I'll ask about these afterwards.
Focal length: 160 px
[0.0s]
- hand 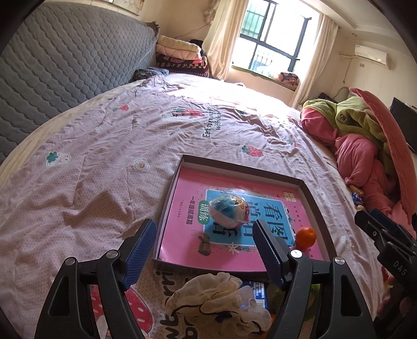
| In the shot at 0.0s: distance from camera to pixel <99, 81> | 23.3 inches |
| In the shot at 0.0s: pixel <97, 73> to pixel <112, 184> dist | 29.7 inches |
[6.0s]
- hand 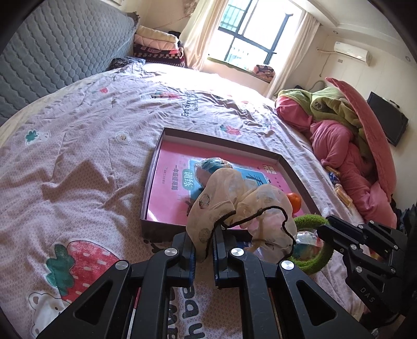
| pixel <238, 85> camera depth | 48.8 inches |
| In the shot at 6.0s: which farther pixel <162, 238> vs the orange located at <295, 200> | The orange located at <295, 200> |
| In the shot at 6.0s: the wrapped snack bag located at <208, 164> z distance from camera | 8.5 inches |
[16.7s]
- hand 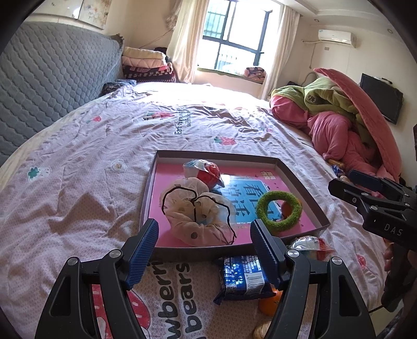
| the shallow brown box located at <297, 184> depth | 12.3 inches |
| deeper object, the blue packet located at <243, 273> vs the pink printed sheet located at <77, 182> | The pink printed sheet |
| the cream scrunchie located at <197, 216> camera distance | 8.3 inches |
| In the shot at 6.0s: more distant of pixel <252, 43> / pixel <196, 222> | Pixel <252, 43> |
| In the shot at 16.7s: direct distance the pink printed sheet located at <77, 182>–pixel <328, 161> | 33.1 inches |
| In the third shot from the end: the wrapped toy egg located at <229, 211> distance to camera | 8.2 inches |
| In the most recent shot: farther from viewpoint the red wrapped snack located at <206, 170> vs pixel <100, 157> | Pixel <100, 157> |
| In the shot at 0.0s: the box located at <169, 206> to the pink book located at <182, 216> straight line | 1.1 inches |
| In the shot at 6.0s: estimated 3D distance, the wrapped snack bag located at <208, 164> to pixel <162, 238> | 4.4 inches |
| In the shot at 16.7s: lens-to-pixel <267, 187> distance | 12.8 inches |
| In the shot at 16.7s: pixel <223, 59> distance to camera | 107.6 inches |
